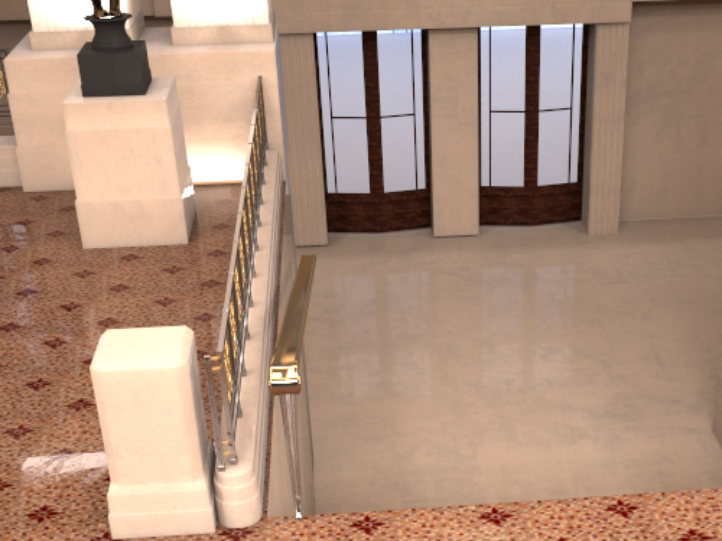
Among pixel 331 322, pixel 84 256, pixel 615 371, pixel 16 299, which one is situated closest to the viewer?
pixel 16 299

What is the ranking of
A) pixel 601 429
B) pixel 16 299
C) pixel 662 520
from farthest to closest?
pixel 601 429, pixel 16 299, pixel 662 520

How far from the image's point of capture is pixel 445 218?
17590 millimetres

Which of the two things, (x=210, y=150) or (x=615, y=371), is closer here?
(x=210, y=150)

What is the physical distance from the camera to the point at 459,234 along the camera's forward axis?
1768 centimetres

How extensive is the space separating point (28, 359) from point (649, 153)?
12.2 m

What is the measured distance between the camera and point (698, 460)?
11.7 meters

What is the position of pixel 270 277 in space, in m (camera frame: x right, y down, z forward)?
(-0.53, 0.05, 7.75)

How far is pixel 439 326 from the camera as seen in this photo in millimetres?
14935

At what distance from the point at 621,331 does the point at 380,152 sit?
456 cm

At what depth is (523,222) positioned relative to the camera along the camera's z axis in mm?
17926

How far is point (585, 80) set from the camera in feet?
57.0

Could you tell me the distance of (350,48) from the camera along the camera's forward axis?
17.1 metres

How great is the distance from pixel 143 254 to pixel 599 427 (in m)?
5.51

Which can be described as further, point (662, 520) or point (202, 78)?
point (202, 78)

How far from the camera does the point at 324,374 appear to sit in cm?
1388

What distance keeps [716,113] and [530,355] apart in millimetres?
5528

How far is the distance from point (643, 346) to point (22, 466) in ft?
30.6

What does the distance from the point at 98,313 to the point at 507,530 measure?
3.42 metres

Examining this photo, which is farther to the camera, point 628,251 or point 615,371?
point 628,251

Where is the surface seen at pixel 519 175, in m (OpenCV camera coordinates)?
(2.15, -1.27, 17.70)

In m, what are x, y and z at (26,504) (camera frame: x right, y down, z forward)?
(-1.52, 1.06, 5.81)

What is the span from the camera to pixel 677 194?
18.0 meters
